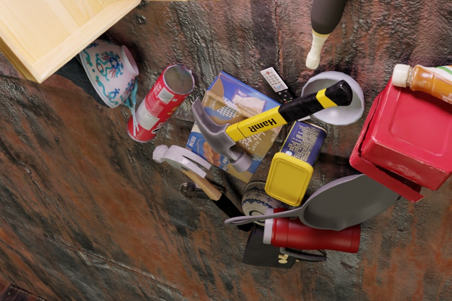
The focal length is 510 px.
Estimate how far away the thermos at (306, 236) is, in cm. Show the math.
Edges: (263, 235), (359, 245)
Real size parallel to the image plane ≈ 20.8 cm
Size in the image = √((359 - 263)² + (245 - 235)²) = 97 px
Distance = focal length · real size / size in the image = 510 · 20.8 / 97 = 109.4 cm
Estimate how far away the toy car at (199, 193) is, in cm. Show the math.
Edges: (179, 185), (224, 188)
Real size parallel to the image plane ≈ 11.1 cm
Size in the image = √((224 - 179)² + (188 - 185)²) = 45 px
Distance = focal length · real size / size in the image = 510 · 11.1 / 45 = 125.8 cm
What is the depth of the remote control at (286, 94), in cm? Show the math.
Edges: (265, 68), (304, 120)
Real size parallel to the image plane ≈ 11.6 cm
Size in the image = √((304 - 265)² + (120 - 68)²) = 65 px
Distance = focal length · real size / size in the image = 510 · 11.6 / 65 = 91.0 cm
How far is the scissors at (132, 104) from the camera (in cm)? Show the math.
Edges: (136, 79), (133, 136)
Real size parallel to the image plane ≈ 12.2 cm
Size in the image = √((136 - 133)² + (136 - 79)²) = 57 px
Distance = focal length · real size / size in the image = 510 · 12.2 / 57 = 109.2 cm
